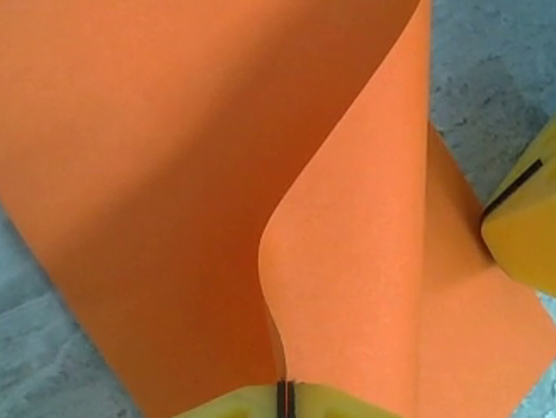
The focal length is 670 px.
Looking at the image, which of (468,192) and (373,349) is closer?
(373,349)

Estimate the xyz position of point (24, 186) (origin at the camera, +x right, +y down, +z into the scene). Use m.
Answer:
(-0.045, -0.004, 0.119)

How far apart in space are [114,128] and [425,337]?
84mm

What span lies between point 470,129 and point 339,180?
6.9 cm

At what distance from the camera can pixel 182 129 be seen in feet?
0.432

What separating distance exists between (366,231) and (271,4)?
0.197 feet

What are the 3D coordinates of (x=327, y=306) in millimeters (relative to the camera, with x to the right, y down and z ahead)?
(8, 16, 109)

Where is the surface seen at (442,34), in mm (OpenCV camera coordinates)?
(43, -45, 170)

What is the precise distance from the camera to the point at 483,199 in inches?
6.64

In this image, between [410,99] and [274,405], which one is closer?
[274,405]

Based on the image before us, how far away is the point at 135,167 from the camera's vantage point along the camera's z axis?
127mm

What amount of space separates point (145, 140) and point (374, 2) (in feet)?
0.220

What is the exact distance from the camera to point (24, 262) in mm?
119

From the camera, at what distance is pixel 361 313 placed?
11.2cm

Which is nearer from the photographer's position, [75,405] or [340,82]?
[75,405]

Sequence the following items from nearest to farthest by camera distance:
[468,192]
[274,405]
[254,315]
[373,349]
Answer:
[274,405] → [373,349] → [254,315] → [468,192]

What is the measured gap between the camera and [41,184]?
0.393 ft

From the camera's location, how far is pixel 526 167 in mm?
162

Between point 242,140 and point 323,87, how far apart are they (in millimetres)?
25

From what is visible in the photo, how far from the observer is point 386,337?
11.5cm

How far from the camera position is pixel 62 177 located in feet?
0.398

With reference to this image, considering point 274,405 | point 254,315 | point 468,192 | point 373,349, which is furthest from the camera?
point 468,192

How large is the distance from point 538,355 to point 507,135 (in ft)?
0.187
